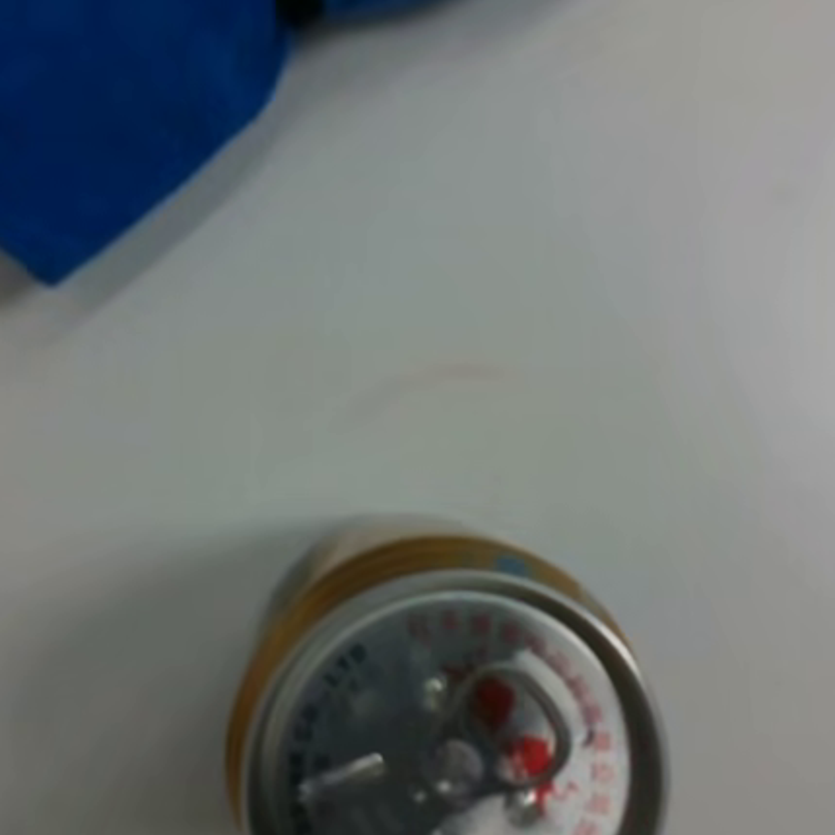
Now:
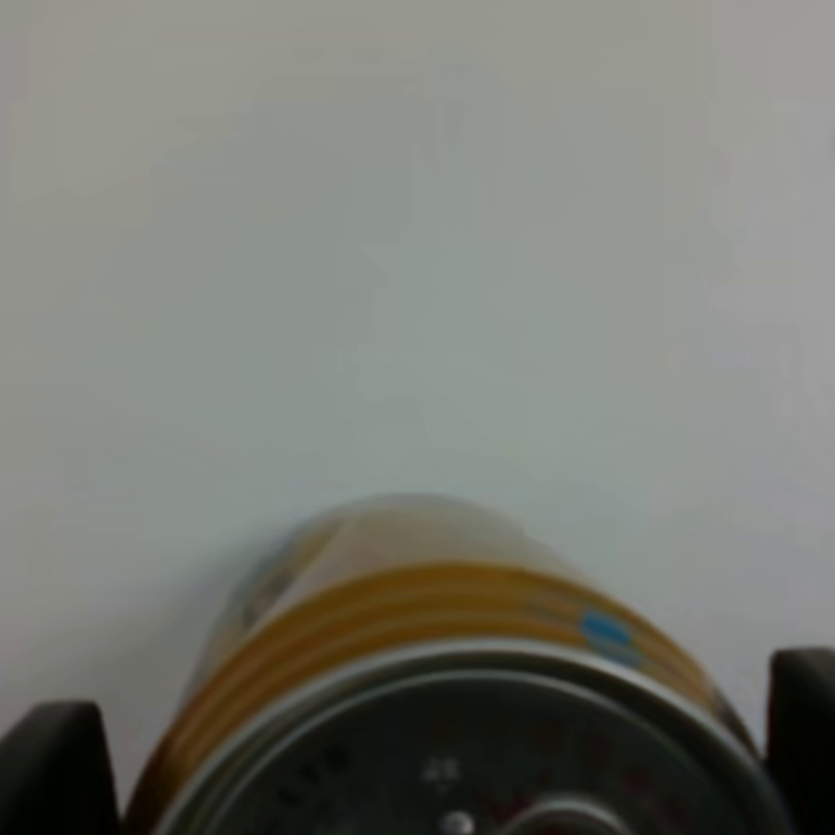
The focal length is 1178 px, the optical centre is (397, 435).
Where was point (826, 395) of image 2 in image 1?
out of view
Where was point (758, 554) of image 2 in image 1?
out of view
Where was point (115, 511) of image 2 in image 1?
out of view
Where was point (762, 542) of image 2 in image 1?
out of view
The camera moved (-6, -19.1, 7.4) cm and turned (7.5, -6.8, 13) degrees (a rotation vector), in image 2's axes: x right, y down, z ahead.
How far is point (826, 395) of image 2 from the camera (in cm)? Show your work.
In image 1: out of view, so can't triangulate
Depth ≈ 19.7 cm
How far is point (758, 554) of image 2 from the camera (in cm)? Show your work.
In image 1: out of view, so can't triangulate
Depth ≈ 19.4 cm
